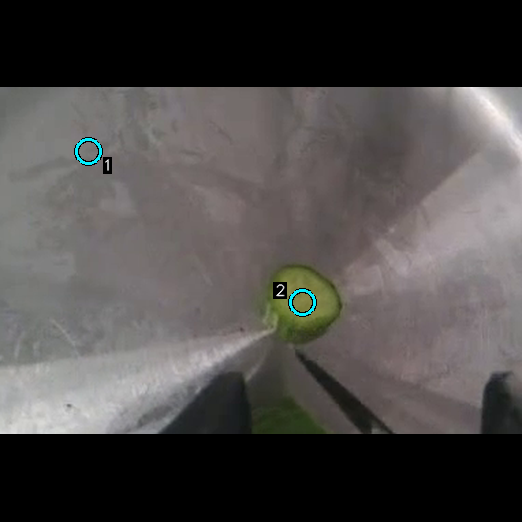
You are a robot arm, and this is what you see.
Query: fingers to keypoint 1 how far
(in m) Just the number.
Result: 0.14
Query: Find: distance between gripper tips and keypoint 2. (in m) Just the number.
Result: 0.09
